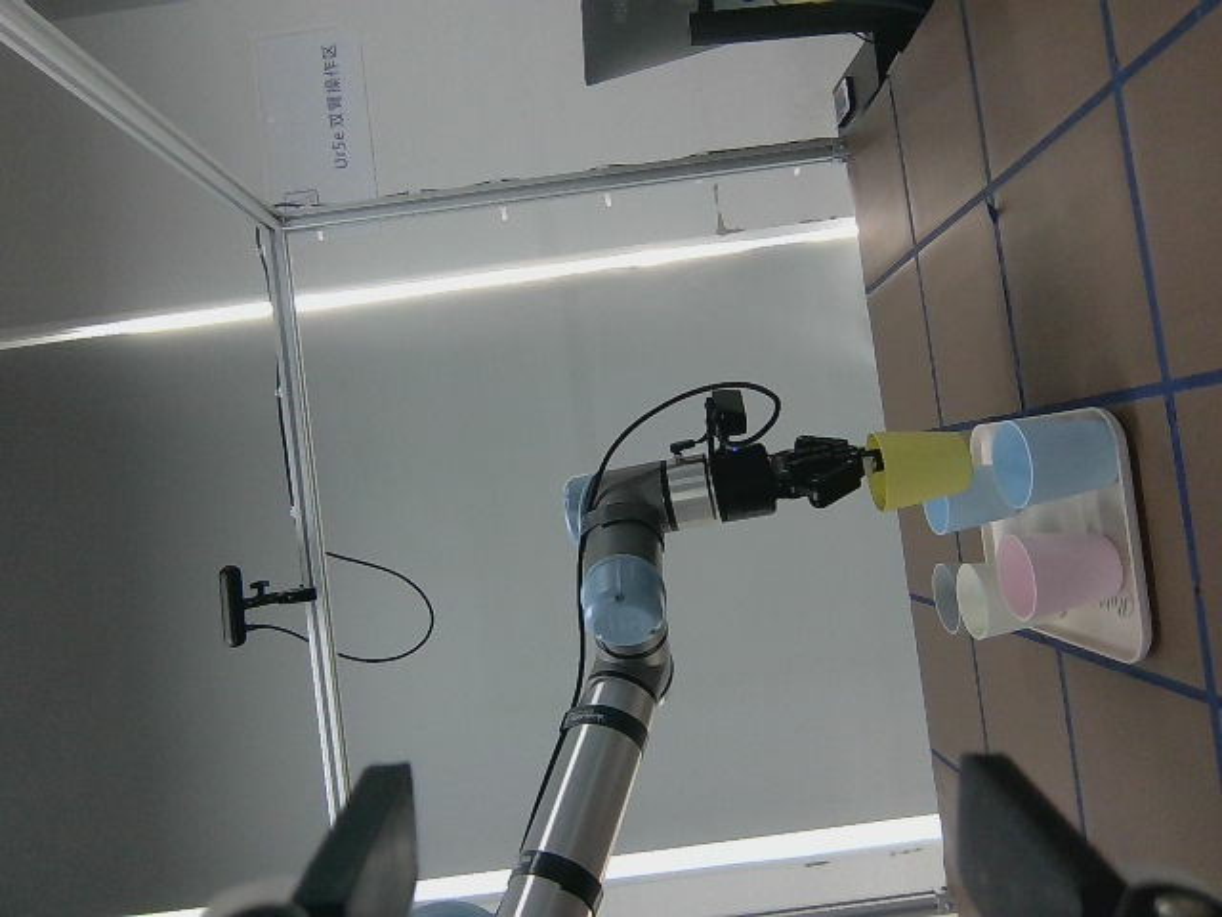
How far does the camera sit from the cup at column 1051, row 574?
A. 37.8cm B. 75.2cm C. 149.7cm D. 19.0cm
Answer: B
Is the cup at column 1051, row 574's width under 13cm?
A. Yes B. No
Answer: A
